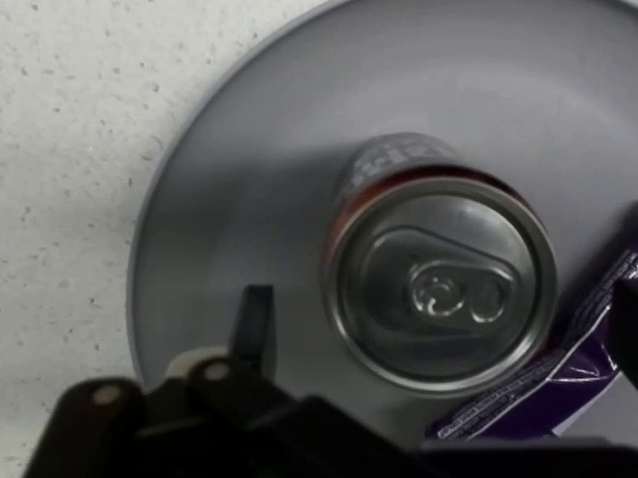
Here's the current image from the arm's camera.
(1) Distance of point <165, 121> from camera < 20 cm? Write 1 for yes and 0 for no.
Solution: 0
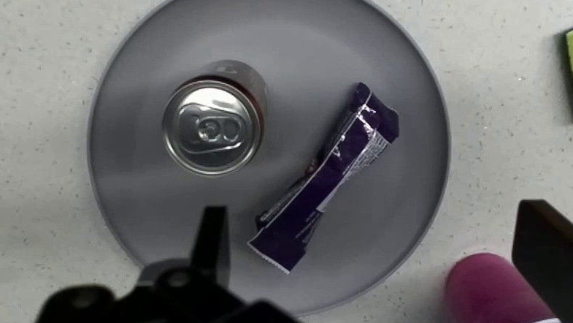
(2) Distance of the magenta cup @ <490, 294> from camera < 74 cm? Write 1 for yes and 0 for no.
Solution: 1
